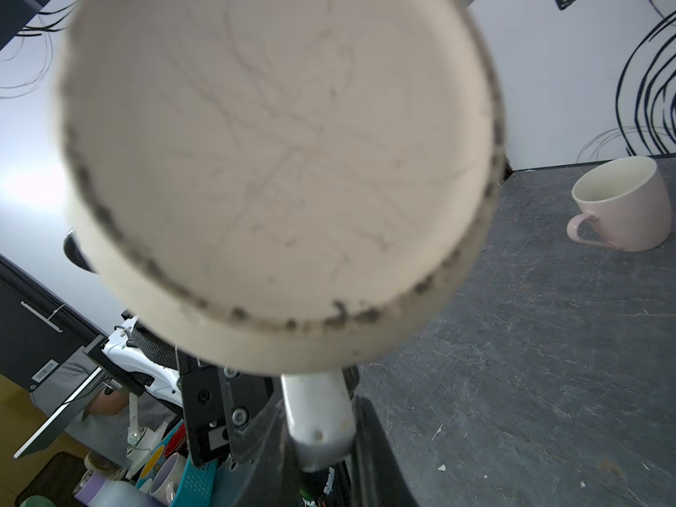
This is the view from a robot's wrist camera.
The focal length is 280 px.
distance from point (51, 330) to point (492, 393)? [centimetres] ~92.3 centimeters
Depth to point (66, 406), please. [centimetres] ~71.7 centimeters
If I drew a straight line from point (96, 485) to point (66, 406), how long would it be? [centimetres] ~24.0 centimeters
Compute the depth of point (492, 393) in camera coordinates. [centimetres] ~40.8 centimeters
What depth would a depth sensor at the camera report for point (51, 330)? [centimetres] ~63.5 centimeters
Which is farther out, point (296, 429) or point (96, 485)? point (96, 485)
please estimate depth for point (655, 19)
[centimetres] ~42.6 centimeters
